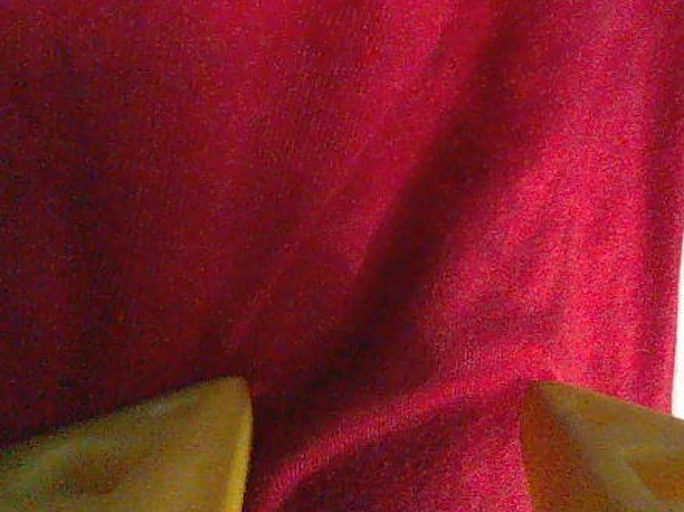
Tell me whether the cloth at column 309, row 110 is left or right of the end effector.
left

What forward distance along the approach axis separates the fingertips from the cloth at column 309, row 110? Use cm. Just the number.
3.3

